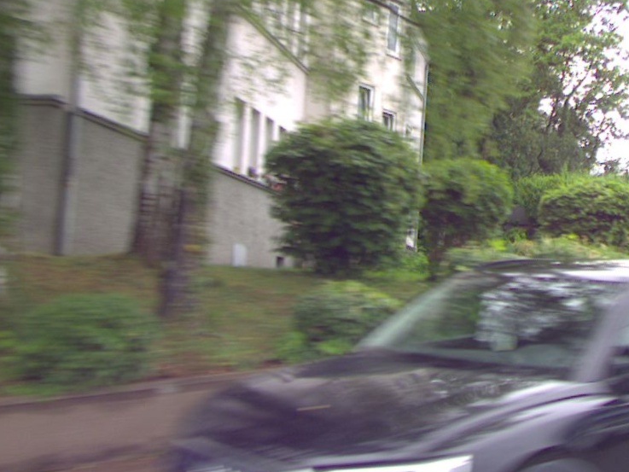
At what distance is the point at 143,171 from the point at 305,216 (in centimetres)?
216

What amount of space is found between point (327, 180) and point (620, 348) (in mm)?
6863

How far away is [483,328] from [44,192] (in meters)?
6.99

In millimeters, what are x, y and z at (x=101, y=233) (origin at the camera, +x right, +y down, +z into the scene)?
(-2823, -20, 11724)

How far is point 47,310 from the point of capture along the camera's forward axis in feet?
19.7

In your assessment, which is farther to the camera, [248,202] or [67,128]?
[248,202]

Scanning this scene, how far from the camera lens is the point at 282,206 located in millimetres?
10893

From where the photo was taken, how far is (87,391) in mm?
5843

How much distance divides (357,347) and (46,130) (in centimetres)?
722

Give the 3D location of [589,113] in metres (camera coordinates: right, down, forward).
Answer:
(19.53, -8.36, 58.77)

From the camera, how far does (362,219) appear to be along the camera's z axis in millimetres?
10244

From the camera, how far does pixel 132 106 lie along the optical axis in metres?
6.28

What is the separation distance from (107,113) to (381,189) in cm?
406

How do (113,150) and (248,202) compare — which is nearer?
(113,150)

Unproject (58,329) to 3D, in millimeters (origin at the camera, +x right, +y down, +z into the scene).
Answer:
(-1699, 603, 5858)

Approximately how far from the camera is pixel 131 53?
20.2ft

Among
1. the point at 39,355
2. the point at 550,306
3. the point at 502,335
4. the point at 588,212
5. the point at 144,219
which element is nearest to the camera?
the point at 502,335

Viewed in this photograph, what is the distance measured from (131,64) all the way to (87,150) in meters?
5.45

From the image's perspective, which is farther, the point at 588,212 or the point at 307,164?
the point at 588,212

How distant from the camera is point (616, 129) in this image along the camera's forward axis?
196 feet

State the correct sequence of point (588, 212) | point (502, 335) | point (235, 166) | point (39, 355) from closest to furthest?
point (502, 335) < point (39, 355) < point (588, 212) < point (235, 166)

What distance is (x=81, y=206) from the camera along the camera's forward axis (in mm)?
11270

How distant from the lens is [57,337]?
5850mm
